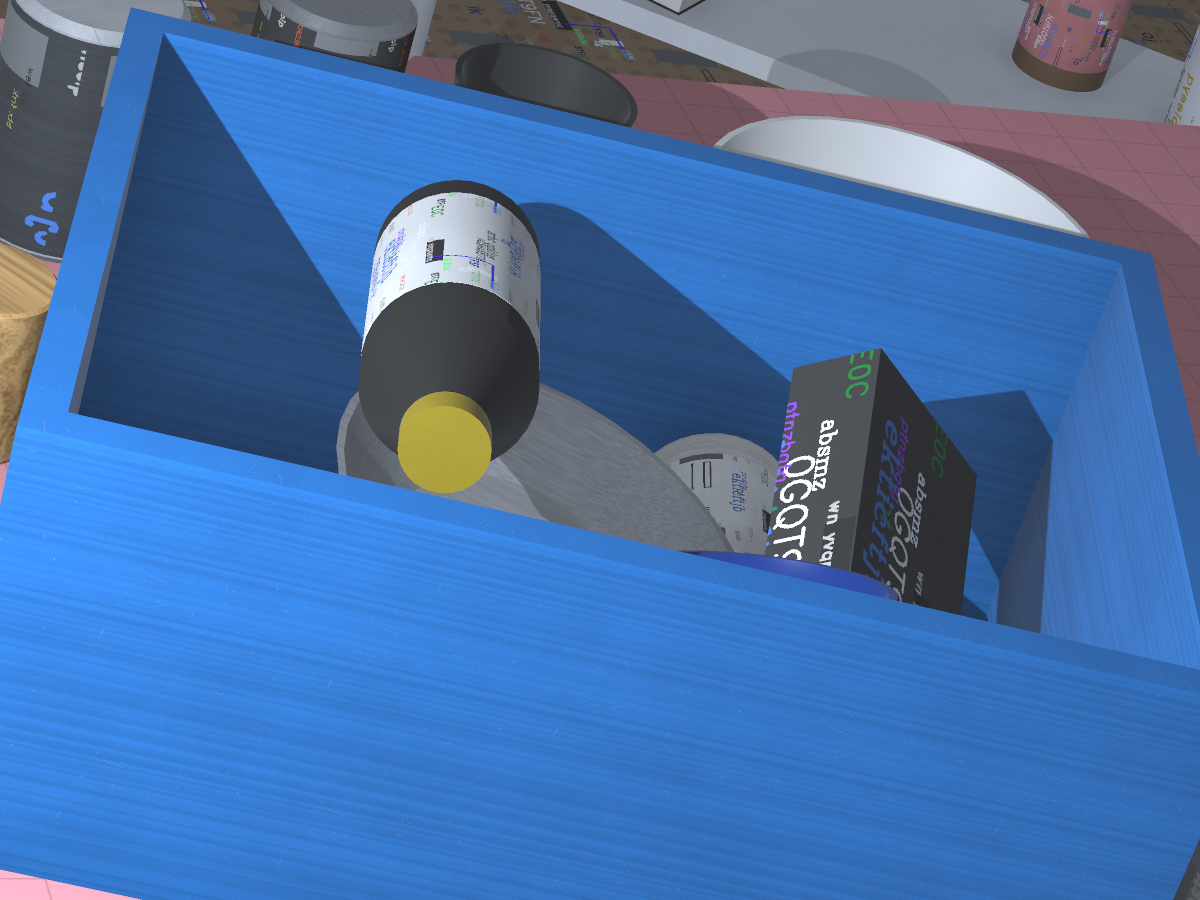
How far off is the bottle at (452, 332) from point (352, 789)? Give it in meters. Just about 0.15m.
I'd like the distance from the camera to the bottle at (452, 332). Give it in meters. Roughly 1.25m from the viewpoint.
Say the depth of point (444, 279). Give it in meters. Somewhere near 1.28m.
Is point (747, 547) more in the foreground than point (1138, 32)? yes
